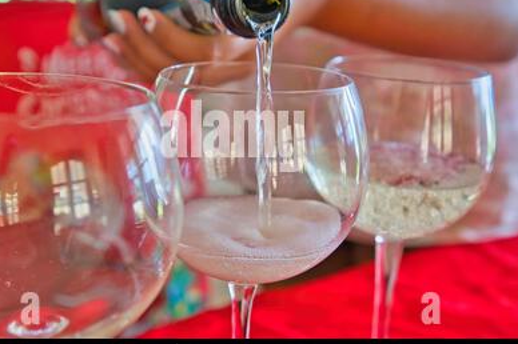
Q: Looking at this photo, is the rim of wine glass at x=252, y=91 farther from the camera than the stem of wine glass at x=385, y=283?
A: nope
Q: Tell me how far into the scene the wine glass at x=419, y=152 sits, measured from the camera. I need it in cm.
A: 62.4
Q: I want to know how far the point at x=151, y=283 is from the camera. I need it in cm.
A: 45.2
Q: distance from camera to the point at x=200, y=115 in cm?
A: 51.2
Q: Range to the point at x=287, y=203 in cm?
A: 52.2
Q: Could you check if the point at x=275, y=144 is closer to the camera than 83 centimetres?
A: yep
